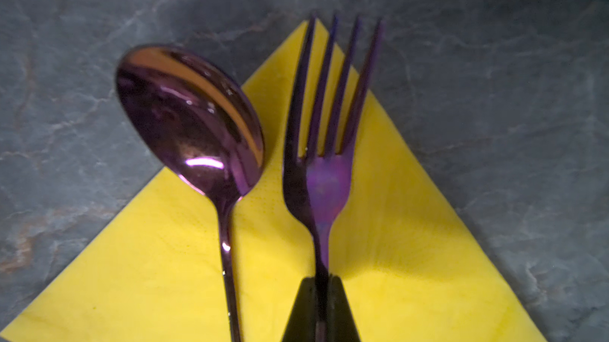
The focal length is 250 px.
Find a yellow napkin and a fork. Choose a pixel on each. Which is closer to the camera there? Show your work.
Yellow napkin: pixel (130, 316), depth ≈ 12.5 cm
Fork: pixel (315, 175), depth ≈ 8.1 cm
Compare the depths: 8.1 < 12.5
Closer to the camera: fork
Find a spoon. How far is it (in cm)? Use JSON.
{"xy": [192, 115], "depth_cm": 6.2}
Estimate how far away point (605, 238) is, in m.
0.090
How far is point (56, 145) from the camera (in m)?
0.098
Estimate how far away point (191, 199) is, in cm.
9.8
